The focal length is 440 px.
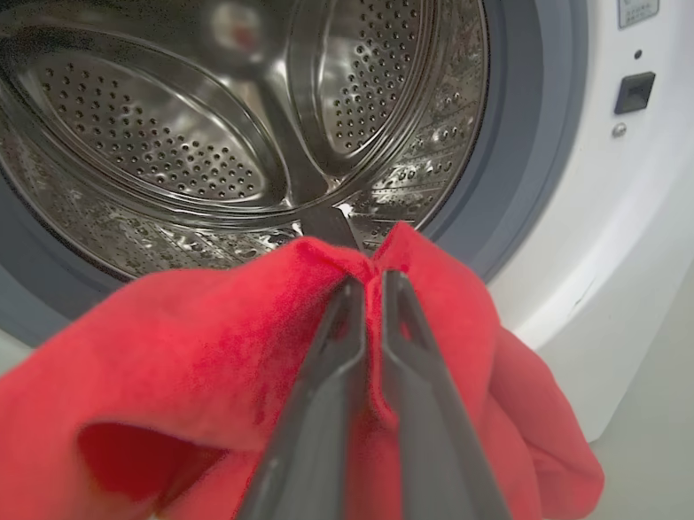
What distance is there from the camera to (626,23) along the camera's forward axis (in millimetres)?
216

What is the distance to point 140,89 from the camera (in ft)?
1.76

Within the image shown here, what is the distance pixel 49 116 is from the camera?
540 millimetres

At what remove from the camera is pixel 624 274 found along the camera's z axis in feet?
1.05

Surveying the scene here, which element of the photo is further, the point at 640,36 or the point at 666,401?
the point at 666,401

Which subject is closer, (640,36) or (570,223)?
(640,36)

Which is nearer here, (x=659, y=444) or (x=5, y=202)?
(x=5, y=202)

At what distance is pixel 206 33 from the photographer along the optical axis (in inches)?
20.15

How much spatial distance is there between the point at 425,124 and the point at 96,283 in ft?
1.48

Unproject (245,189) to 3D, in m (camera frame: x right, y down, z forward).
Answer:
(-0.147, -0.104, 0.653)

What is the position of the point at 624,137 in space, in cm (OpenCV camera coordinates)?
(17.7, -7.8, 26.3)

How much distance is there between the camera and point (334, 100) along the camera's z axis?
0.60m

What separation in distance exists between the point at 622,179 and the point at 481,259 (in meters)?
0.11

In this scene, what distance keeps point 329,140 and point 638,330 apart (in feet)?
1.50

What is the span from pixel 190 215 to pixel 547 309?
502mm

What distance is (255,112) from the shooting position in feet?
1.91

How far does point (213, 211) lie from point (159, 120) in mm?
145

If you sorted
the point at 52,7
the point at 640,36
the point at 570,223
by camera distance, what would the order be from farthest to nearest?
the point at 52,7, the point at 570,223, the point at 640,36

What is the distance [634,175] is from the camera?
28.0 cm

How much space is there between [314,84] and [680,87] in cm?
43.9

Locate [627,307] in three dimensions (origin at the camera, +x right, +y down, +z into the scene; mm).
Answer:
(238, 41, 353)

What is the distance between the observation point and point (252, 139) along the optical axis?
1.982ft

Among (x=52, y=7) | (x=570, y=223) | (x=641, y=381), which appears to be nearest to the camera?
(x=570, y=223)
